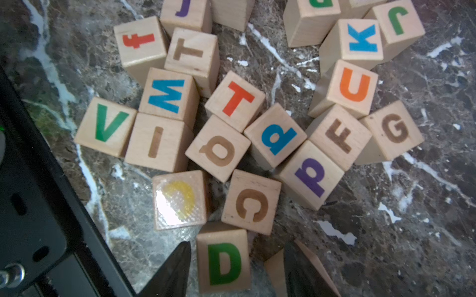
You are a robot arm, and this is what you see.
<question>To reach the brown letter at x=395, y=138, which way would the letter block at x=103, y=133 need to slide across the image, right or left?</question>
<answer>Right</answer>
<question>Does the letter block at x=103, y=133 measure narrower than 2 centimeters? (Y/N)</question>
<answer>N</answer>
